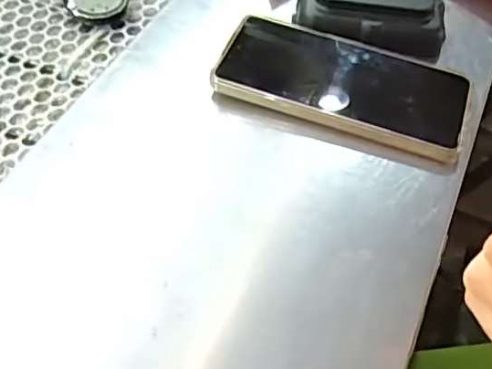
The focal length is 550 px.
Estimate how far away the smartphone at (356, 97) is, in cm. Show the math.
Edge pixels: (225, 47), (464, 120)
True span across the line of sight ≈ 16.6 cm
Span in pixels = sqrt((464 - 225)^2 + (120 - 47)^2) = 250 px
Distance = focal length * true span / span in pixels = 550 * 16.6 / 250 = 36.5 cm
